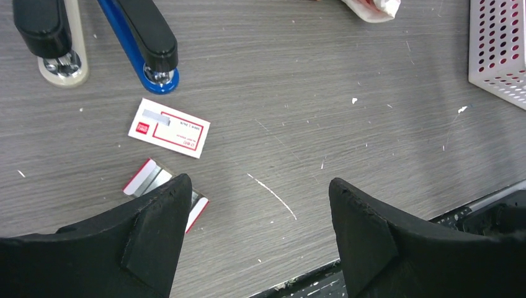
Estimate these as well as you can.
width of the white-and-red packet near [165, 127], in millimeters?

37

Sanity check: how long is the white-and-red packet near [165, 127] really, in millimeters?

67

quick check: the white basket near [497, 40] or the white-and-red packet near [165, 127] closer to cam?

white-and-red packet

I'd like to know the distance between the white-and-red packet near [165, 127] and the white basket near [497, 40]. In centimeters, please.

53.0

